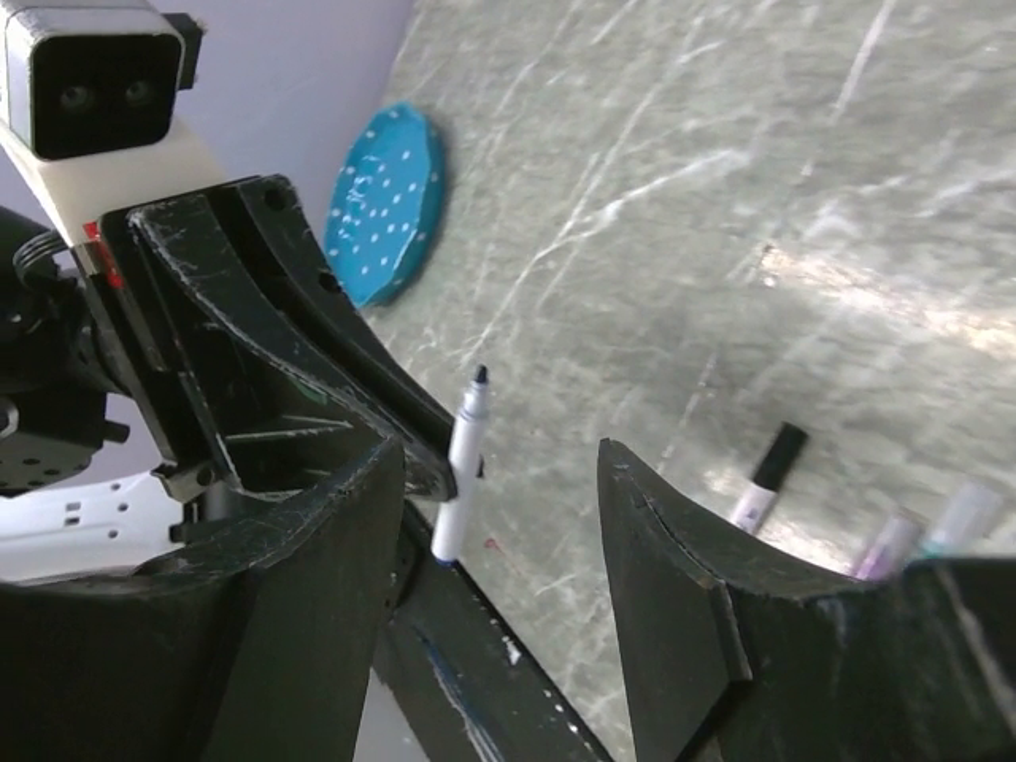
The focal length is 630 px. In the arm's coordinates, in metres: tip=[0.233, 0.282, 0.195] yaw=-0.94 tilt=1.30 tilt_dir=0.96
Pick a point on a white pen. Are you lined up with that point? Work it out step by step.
White pen: at (473, 413)
Where the gripper would land, going straight down: (836, 497)
Gap right in the picture ≈ -0.020 m
Gap up in the picture ≈ 0.015 m
Picture right, in the arm's axes = (cos(yaw), sin(yaw)) = (cos(-0.94), sin(-0.94)) = (0.590, -0.808)
Picture up, in the arm's axes = (-sin(yaw), cos(yaw)) = (0.808, 0.590)
Move = gap right × picture right + gap up × picture up = -0.020 × (0.590, -0.808) + 0.015 × (0.808, 0.590) = (0.000, 0.025) m
Target = tip + move = (0.233, 0.282) + (0.000, 0.025) = (0.233, 0.307) m
Length of the move = √(0.000² + 0.025²) = 0.025 m
Lined up (within 0.02 m)? 0.025 ≥ 0.02, so no
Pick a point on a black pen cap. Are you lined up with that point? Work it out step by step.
Black pen cap: at (770, 475)
Where the gripper would land, going straight down: (836, 497)
Gap right in the picture ≈ -0.023 m
Gap up in the picture ≈ 0.011 m
Picture right, in the arm's axes = (cos(yaw), sin(yaw)) = (cos(-0.94), sin(-0.94)) = (0.590, -0.808)
Picture up, in the arm's axes = (-sin(yaw), cos(yaw)) = (0.808, 0.590)
Move = gap right × picture right + gap up × picture up = -0.023 × (0.590, -0.808) + 0.011 × (0.808, 0.590) = (-0.005, 0.025) m
Target = tip + move = (0.233, 0.282) + (-0.005, 0.025) = (0.228, 0.307) m
Length of the move = √((-0.005)² + 0.025²) = 0.025 m
Lined up (within 0.02 m)? 0.025 ≥ 0.02, so no
